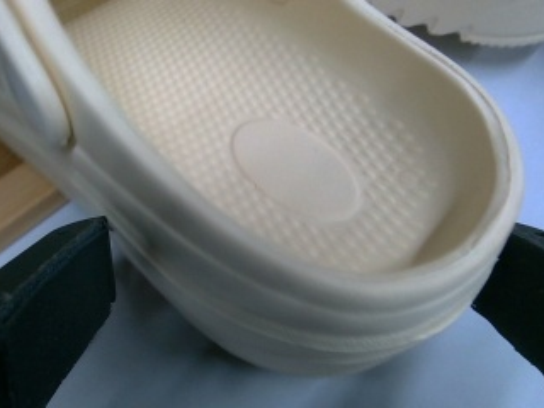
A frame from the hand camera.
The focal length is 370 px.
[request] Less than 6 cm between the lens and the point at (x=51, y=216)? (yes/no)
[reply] no
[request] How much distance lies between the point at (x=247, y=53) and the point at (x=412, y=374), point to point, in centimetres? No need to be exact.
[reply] 12 cm
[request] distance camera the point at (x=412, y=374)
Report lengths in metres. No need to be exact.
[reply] 0.11 m
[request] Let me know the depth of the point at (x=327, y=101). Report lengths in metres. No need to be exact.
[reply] 0.12 m
